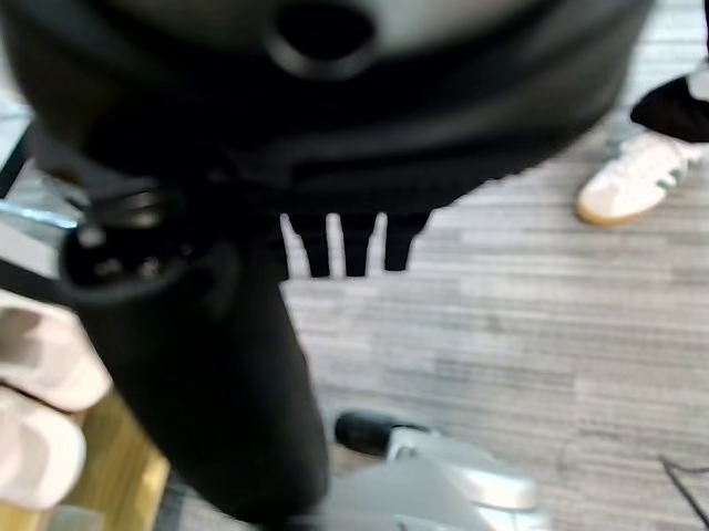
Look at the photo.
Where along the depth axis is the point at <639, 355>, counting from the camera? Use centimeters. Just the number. 51.0
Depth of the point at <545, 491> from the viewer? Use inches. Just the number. 18.8
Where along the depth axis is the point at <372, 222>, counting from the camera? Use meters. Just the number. 0.113
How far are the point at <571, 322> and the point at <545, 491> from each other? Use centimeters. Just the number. 25.8
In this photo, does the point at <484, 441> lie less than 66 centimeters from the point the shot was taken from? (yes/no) Yes
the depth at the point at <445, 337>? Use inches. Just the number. 23.3
